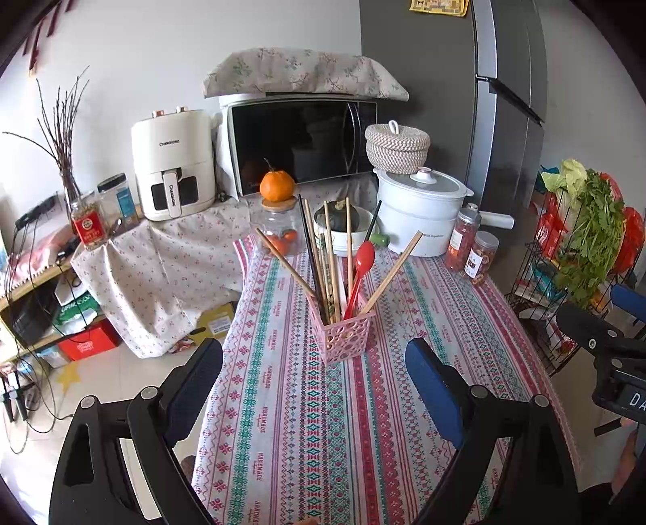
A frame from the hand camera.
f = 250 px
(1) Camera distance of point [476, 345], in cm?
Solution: 37.5 centimetres
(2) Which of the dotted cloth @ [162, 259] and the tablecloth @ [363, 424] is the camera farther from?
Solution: The dotted cloth
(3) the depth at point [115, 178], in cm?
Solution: 47.9 centimetres
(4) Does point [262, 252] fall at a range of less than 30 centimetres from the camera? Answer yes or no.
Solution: No
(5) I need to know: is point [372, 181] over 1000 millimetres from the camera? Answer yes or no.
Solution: No
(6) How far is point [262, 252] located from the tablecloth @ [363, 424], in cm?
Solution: 46.8 centimetres
